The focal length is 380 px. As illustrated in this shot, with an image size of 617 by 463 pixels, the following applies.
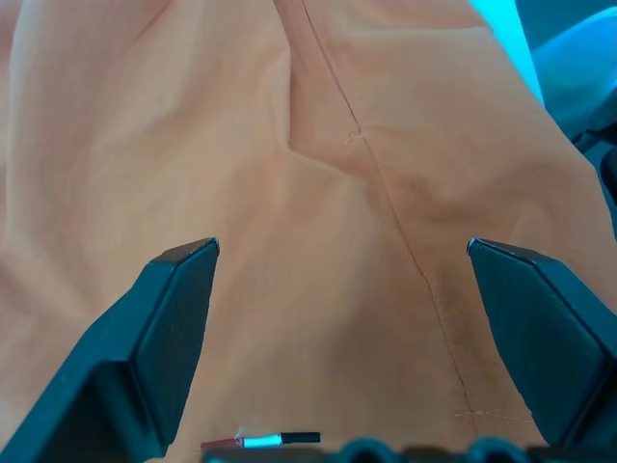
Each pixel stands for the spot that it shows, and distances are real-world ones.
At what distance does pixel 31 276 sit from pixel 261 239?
88 mm

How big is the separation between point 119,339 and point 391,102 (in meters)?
0.122

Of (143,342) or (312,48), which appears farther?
(312,48)

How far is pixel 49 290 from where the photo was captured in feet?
0.461

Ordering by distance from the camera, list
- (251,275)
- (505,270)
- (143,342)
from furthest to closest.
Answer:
(251,275) > (505,270) > (143,342)

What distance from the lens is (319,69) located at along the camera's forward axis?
0.160 m

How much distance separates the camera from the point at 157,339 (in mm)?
66

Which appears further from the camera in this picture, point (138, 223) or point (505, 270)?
point (138, 223)

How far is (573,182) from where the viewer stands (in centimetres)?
11.8

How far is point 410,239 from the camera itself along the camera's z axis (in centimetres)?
12.7

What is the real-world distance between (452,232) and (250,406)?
0.084 meters

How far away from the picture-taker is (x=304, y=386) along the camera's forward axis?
0.113m

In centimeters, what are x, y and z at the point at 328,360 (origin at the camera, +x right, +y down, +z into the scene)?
(0.6, 3.9, 11.4)

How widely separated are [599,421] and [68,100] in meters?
0.196

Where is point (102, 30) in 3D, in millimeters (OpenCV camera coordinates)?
(-91, -89, 165)

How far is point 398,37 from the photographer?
15.0 centimetres

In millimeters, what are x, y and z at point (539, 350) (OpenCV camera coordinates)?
(46, 24, 75)

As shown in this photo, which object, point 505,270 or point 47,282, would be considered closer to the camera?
point 505,270

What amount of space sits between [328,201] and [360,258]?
0.024 metres

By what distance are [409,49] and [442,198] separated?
6.3 centimetres

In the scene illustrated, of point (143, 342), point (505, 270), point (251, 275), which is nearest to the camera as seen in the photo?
point (143, 342)

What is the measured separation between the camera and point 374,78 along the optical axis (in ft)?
0.489

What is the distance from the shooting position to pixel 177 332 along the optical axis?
7.4 centimetres
